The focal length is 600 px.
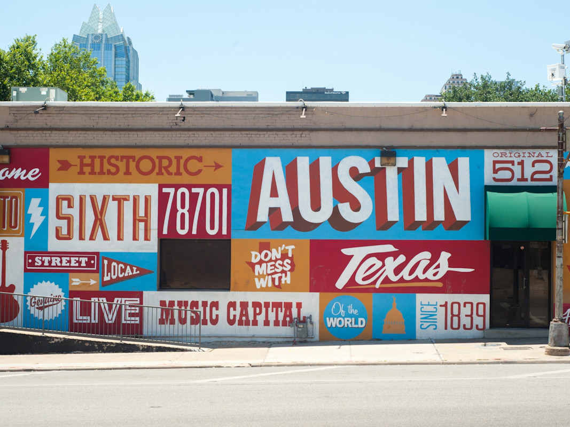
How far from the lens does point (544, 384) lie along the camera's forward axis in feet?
34.5

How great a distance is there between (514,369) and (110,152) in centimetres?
1111

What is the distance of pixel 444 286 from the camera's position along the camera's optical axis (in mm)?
15536

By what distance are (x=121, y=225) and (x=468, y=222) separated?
911 cm

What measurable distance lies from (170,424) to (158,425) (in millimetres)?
160

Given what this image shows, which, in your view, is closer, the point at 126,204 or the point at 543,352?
the point at 543,352

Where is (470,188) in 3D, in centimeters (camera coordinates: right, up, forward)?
(479, 66, 1553)

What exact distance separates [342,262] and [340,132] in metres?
3.41

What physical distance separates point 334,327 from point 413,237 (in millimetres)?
3118

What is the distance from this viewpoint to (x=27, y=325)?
51.9 feet

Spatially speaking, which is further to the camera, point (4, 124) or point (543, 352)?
point (4, 124)

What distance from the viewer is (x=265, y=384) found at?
1095cm

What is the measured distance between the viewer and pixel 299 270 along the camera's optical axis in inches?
617

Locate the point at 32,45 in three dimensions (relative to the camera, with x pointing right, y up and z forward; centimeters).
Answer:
(-1728, 1155, 4058)

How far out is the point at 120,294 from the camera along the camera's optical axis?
15848 mm

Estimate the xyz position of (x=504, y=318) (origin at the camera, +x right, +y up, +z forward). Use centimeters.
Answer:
(574, -276, 1575)

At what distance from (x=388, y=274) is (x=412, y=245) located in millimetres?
976

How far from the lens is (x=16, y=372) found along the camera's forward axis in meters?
12.7

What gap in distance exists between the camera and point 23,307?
15.8 metres

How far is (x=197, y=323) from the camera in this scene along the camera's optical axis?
1569cm
